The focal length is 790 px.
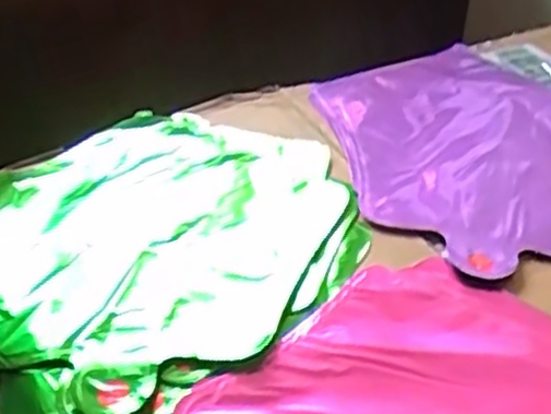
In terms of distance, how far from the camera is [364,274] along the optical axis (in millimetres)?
485

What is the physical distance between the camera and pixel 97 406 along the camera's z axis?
413mm

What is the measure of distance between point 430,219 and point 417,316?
0.299 feet

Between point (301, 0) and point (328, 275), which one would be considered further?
point (301, 0)

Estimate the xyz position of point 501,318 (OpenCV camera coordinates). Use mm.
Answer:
(132, 65, 464)

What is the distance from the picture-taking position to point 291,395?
41.8cm

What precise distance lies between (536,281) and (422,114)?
20.3cm

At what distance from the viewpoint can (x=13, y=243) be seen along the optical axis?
53.3cm

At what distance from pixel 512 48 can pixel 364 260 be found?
375 millimetres

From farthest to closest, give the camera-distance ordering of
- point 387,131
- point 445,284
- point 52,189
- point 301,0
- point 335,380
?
point 301,0 > point 387,131 > point 52,189 > point 445,284 > point 335,380

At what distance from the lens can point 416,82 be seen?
27.25 inches

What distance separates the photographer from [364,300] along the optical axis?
46.8 cm

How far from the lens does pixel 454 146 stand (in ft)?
1.987

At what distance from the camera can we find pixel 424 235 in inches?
20.54

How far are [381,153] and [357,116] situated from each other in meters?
0.059

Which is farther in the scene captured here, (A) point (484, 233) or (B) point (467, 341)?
(A) point (484, 233)

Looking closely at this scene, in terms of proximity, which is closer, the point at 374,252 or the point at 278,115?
the point at 374,252

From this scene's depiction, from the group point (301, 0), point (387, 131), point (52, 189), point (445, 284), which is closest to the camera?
point (445, 284)

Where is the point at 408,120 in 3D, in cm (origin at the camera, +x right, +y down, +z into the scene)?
(10.8, -7.0, 63.8)

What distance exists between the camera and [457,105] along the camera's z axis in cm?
66.5

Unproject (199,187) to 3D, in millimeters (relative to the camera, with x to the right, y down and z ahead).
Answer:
(-54, -14, 564)

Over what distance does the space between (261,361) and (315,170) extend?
0.583 ft
